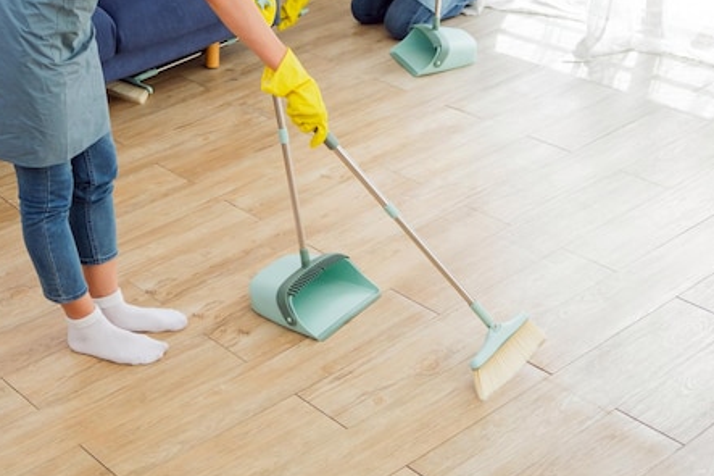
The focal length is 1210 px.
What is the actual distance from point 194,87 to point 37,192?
158 cm

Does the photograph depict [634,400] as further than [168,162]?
No

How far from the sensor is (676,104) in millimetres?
3409

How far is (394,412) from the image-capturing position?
7.42ft

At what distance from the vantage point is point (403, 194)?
9.95 ft

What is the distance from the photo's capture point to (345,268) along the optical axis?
265 cm

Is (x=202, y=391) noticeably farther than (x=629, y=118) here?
No

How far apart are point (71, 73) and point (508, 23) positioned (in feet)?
7.31

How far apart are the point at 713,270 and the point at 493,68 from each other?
1320mm

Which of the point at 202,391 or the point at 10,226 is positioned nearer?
the point at 202,391

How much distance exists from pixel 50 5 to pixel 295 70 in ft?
1.42

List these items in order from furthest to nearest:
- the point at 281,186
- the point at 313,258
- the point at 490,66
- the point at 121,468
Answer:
the point at 490,66
the point at 281,186
the point at 313,258
the point at 121,468

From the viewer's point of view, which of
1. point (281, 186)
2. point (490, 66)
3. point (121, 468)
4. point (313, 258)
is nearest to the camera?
point (121, 468)

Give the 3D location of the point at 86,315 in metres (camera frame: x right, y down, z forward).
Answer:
(-0.55, 0.16, 2.45)

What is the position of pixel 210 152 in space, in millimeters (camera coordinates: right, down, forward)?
(-406, -236, 3341)

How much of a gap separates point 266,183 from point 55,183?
954mm

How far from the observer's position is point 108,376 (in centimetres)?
244

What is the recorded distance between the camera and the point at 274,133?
11.3ft

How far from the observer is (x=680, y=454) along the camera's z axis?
6.88ft

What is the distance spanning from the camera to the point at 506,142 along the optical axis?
3268 mm

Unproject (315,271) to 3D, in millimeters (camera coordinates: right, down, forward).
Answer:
(-89, 72, 2569)

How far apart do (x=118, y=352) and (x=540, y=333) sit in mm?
854

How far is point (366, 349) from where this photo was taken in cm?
245
